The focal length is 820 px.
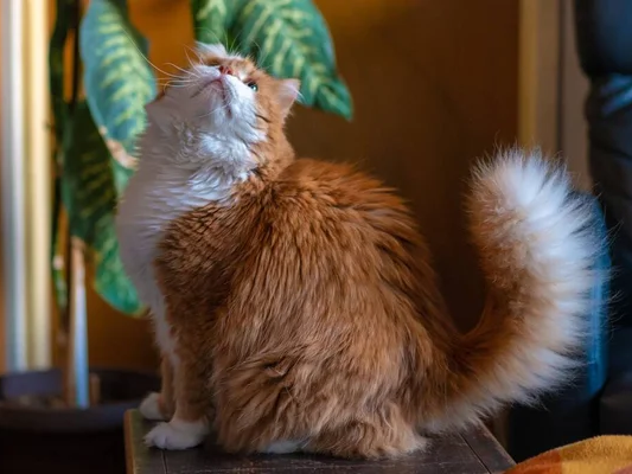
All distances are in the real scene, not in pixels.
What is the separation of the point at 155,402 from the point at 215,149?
0.41 meters

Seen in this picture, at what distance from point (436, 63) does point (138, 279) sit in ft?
3.12

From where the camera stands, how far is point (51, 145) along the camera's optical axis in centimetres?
178

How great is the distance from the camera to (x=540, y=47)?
1.72 meters

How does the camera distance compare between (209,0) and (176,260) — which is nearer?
(176,260)

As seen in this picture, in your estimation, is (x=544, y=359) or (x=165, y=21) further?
(x=165, y=21)

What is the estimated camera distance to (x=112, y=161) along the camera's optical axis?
4.54 ft

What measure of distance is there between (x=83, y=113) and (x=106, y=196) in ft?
0.49

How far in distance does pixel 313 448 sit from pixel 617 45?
2.97 feet

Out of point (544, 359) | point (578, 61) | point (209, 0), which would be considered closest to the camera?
point (544, 359)

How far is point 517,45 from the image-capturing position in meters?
1.78

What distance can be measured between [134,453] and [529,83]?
3.67ft

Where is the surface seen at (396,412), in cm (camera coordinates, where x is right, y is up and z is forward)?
(10, -22, 103)

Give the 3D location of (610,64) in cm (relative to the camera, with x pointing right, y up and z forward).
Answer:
(53, 31, 147)

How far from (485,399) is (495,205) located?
0.26 m

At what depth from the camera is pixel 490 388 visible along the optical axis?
104 cm

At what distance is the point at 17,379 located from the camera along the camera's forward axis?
1.63 metres

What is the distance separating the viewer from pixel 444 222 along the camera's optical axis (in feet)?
6.02

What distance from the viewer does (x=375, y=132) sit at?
5.96 ft

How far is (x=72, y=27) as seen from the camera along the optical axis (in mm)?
1465

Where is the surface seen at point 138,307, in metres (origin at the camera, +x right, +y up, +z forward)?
(-0.32, -0.13, 1.49)

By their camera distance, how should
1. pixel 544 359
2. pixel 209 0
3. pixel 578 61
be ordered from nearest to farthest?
1. pixel 544 359
2. pixel 209 0
3. pixel 578 61

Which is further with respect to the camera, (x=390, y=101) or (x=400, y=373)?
(x=390, y=101)
